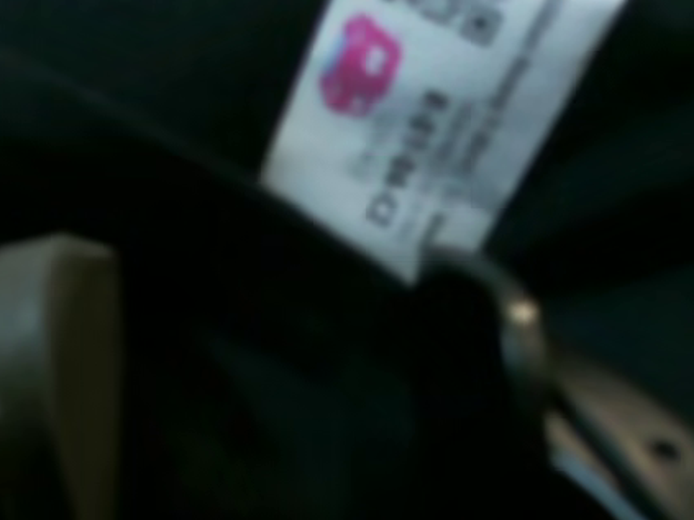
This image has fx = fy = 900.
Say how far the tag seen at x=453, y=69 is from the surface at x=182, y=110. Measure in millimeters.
About 32 millimeters

